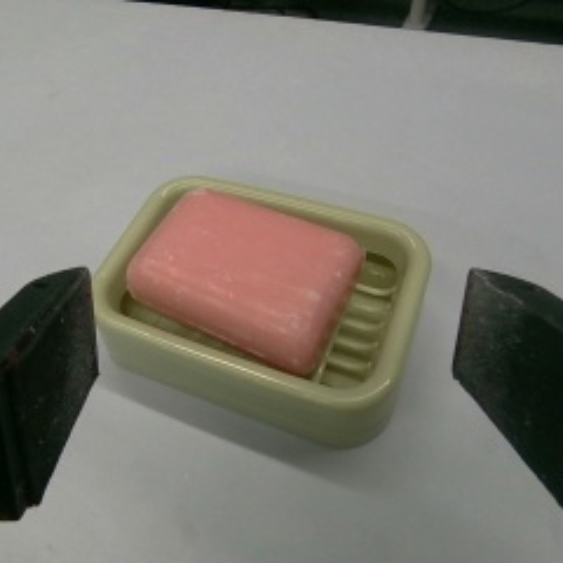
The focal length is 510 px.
open gripper how much for the pink soap bar (metres)?
0.053 meters
Let me know whether the soap dish exceeds 0.07 meters in width. True or false?
True
What's the biggest dimension of the pink soap bar (metres)?
0.074 meters
